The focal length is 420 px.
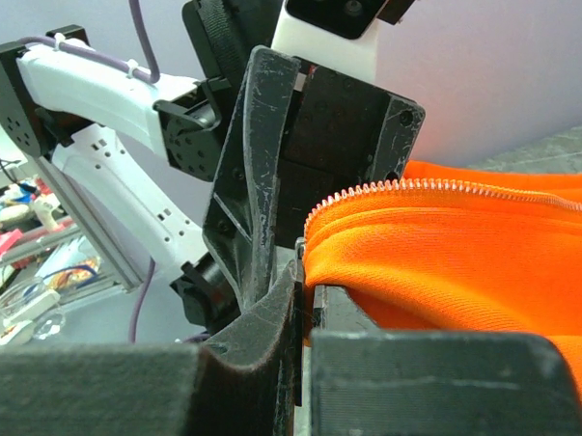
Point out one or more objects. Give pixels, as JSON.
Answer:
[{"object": "zipper teeth", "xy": [495, 192]}]

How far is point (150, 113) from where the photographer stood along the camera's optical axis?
1.164 ft

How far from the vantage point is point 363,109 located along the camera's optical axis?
0.688 ft

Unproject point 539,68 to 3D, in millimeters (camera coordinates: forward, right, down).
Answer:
(719, 453, -275)

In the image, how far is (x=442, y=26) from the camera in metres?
0.684

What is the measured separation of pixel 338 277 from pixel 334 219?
0.022 meters

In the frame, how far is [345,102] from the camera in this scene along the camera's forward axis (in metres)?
0.208

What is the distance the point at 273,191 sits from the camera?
18.6 cm

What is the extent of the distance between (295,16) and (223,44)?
8.7 cm

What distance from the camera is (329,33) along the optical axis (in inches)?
8.09

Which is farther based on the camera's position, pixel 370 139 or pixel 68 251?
pixel 68 251

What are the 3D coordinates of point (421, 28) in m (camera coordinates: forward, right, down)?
(0.683, 0.219, -0.319)

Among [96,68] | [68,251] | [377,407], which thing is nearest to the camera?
[377,407]

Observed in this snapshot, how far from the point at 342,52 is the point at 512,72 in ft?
2.168

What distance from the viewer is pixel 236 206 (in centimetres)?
21.4

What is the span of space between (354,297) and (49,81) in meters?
0.409

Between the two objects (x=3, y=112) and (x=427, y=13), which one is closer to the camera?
(x=3, y=112)

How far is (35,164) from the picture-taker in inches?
29.40
